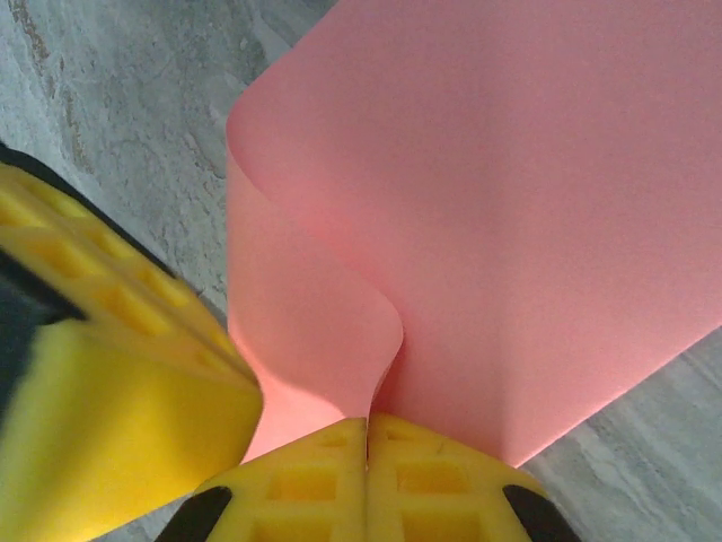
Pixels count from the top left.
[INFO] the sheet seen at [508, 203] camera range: 8.2 centimeters
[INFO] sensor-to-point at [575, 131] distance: 7.7 centimeters
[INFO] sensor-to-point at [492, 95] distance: 8.4 centimeters
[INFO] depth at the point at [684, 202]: 7.0 centimeters
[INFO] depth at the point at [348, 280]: 9.8 centimeters
